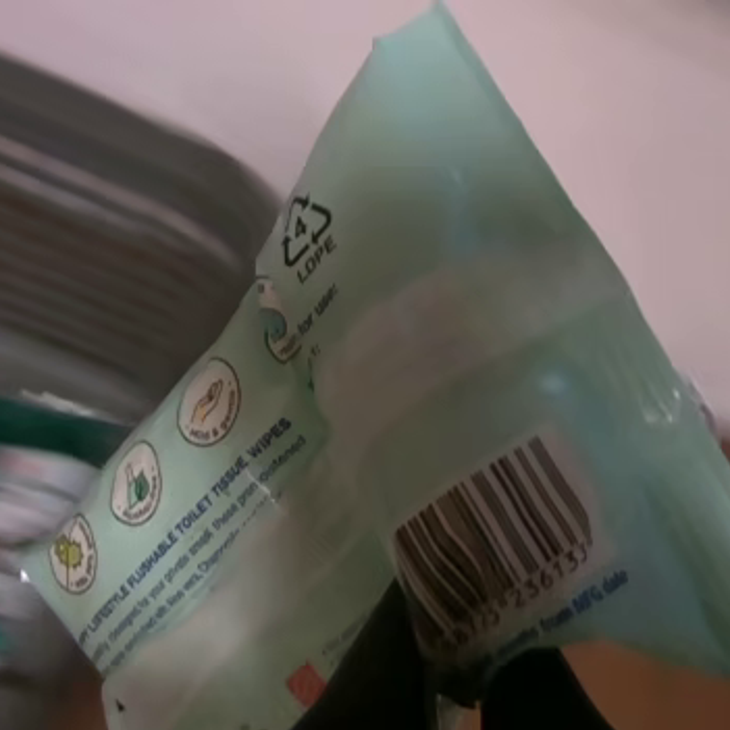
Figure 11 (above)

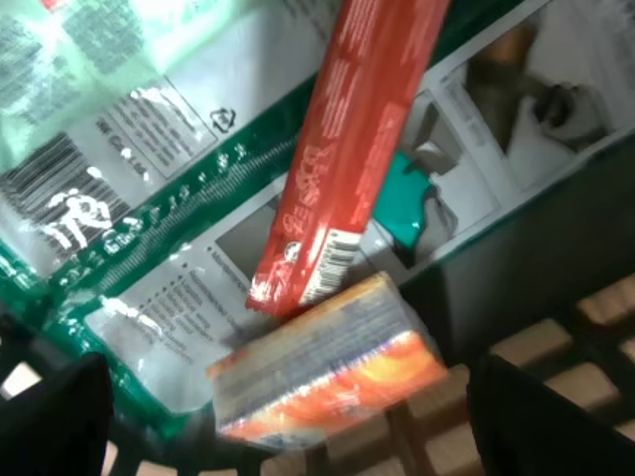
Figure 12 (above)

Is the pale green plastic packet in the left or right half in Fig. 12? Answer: left
